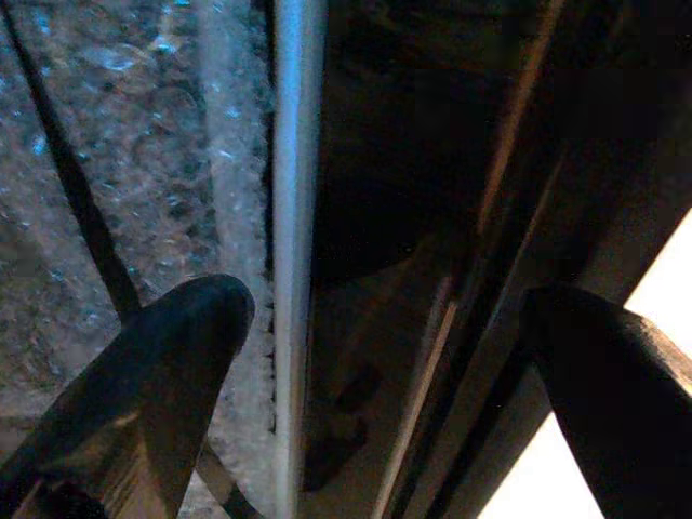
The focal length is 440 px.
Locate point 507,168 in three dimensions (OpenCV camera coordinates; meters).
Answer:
(0.033, -0.018, 0.089)

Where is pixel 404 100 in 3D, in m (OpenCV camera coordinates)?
(0.012, -0.030, 0.085)

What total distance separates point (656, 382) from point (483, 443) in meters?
0.079

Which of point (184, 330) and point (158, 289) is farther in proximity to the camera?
point (158, 289)

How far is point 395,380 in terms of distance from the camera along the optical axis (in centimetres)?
13.6

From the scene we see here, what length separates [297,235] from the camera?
10.8cm

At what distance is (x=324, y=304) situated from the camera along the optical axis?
0.393ft

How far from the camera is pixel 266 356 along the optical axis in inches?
5.50

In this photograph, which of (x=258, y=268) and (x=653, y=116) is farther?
(x=258, y=268)

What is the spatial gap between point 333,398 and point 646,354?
101 millimetres

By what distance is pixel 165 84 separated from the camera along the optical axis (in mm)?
85

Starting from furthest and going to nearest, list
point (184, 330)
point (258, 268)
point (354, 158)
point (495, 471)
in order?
point (495, 471) > point (258, 268) > point (354, 158) > point (184, 330)

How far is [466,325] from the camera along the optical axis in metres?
0.115

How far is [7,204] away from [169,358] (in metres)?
0.076

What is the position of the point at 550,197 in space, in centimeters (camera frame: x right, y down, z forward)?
(4.0, -1.1, 8.5)

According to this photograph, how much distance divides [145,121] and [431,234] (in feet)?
0.220

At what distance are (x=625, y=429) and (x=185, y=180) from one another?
9.7cm

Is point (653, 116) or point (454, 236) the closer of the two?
point (653, 116)

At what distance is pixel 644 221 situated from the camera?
0.267ft

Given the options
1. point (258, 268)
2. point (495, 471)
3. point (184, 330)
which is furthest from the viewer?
point (495, 471)

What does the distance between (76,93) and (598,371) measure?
112mm

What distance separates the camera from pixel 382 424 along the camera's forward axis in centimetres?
15.0

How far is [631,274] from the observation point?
0.285 ft
